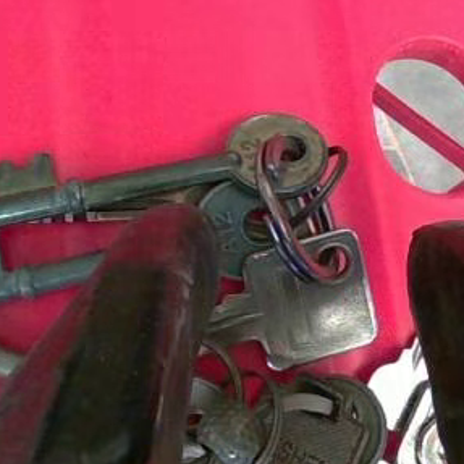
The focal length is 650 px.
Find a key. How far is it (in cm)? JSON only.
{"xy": [304, 320], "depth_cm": 12.0}
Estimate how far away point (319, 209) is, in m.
0.129
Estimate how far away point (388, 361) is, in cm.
12.7
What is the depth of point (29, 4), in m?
0.134
